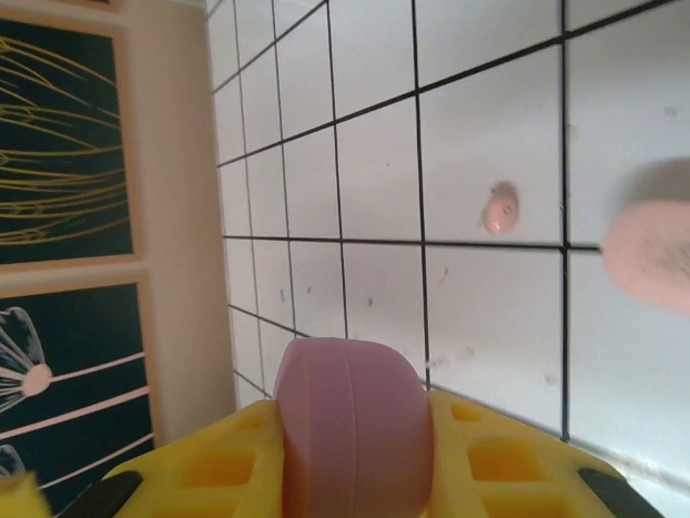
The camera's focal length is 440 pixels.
Q1. Between pixel (104, 110) and pixel (566, 450), which is at greater depth? Reply in plain English.
A1. Pixel (104, 110) is further away.

Q2. Estimate how far from the lens pixel (41, 263) is. I need it in cm. Reply in plain English.
A2. Close to 58.0 cm.

Q3. What's the z-distance of pixel (623, 484) from the camera? I need it in cm. Reply in plain English.
A3. The depth is 5.8 cm.

Q4. Pixel (179, 148) vs pixel (325, 392): is the first one nearer the camera? Yes or no?
A4. no

Q5. Distance of pixel (418, 353) from the lens? I need it in cm. Reply in plain English.
A5. The camera is 31.4 cm from pixel (418, 353).

